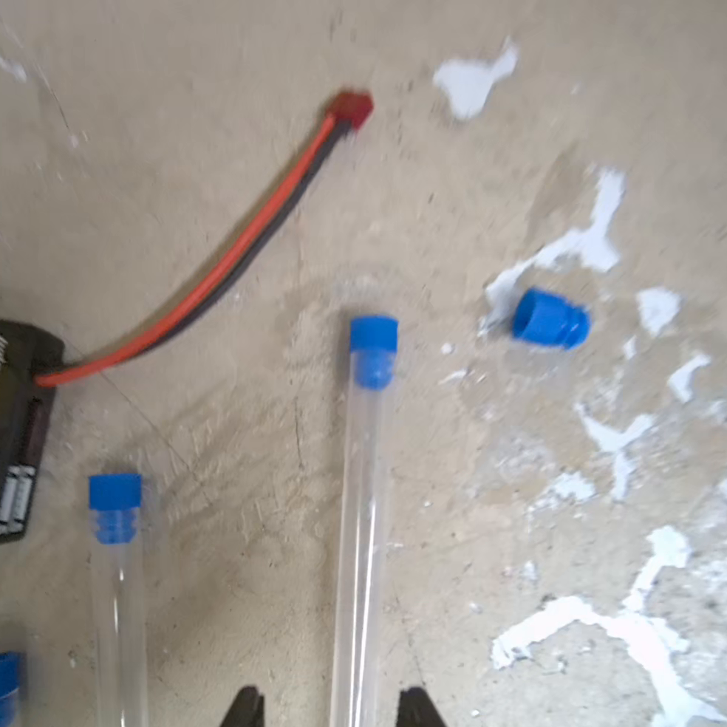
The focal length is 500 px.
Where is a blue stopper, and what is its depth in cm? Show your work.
Position in the image: (552, 321)
Opposite edges: (517, 310), (588, 333)
Span in the image = sqrt((588 - 517)^2 + (333 - 310)^2) = 75 px
True span ≈ 2.4 cm
Depth = focal length * true span / span in the image = 500 * 2.4 / 75 = 16.0 cm
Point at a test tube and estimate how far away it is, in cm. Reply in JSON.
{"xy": [374, 330], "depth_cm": 15.6}
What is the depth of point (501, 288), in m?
0.169
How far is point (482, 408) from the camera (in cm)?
16.6
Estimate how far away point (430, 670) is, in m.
0.161
